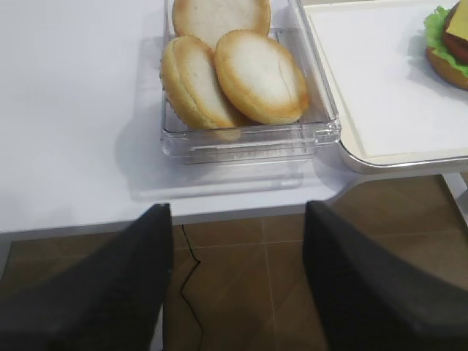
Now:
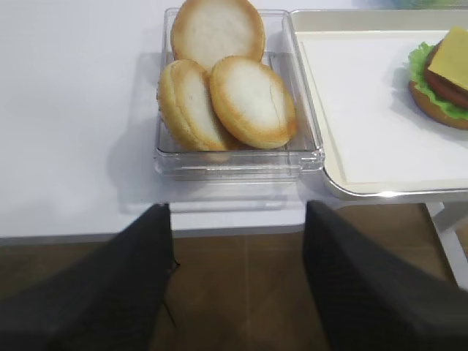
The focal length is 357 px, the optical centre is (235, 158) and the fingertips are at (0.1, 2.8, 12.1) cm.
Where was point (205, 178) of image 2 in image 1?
[216, 159]
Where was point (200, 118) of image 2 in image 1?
[207, 96]
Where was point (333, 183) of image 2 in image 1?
[351, 155]
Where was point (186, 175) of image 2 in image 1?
[195, 156]
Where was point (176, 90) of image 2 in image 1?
[179, 66]
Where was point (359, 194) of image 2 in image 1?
[380, 166]
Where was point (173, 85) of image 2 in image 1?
[176, 61]
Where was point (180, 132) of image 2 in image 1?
[186, 110]
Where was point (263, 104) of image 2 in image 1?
[272, 79]
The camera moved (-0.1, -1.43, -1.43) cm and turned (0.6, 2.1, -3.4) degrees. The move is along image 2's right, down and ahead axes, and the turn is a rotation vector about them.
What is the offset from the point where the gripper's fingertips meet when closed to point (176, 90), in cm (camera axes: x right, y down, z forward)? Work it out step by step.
Match in image 1: (179, 66)
Lens distortion: small
Without the rotation = (179, 66) rotated by (-0.6, -2.1, 3.4) degrees = (171, 66)
Disparity in y = 66 - 90 = -24 px
Pixels from centre = 66 - 158 = -92 px
Depth = (focal length * move down - pixels from centre * move ahead) / disparity = (357 * (-1.43) - (-92) * (-1.43)) / (-24) = (-510.51 - 131.56) / (-24) = -642.07 / (-24) = 26.8 cm
Right of the camera = (x - centre x) * depth / focal length = (176 - 235) * 26.8 / 357 = -4.4 cm
Down from the camera = (y - centre y) * depth / focal length = (90 - 158) * 26.8 / 357 = -5.1 cm
From the fingertips = (right, down, depth) - fingertips = (-4.4, -5.1, 26.8) - (0.1, 2.8, 12.1) = (-4.5, -7.9, 14.7) cm
Between the fingers? no
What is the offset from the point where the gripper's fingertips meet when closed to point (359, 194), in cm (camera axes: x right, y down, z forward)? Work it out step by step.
Match in image 1: (380, 166)
Lens distortion: small
Without the rotation = (380, 166) rotated by (-0.6, -2.1, 3.4) degrees = (364, 178)
Disparity in y = 178 - 194 = -16 px
Pixels from centre = 178 - 158 = 20 px
Depth = (focal length * move down - pixels from centre * move ahead) / disparity = (357 * (-1.43) - 20 * (-1.43)) / (-16) = (-510.51 - (-28.6)) / (-16) = -481.91 / (-16) = 30.1 cm
Right of the camera = (x - centre x) * depth / focal length = (359 - 235) * 30.1 / 357 = 10.5 cm
Down from the camera = (y - centre y) * depth / focal length = (194 - 158) * 30.1 / 357 = 3.0 cm
From the fingertips = (right, down, depth) - fingertips = (10.5, 3.0, 30.1) - (0.1, 2.8, 12.1) = (10.4, 0.2, 18.0) cm
Between the fingers? no
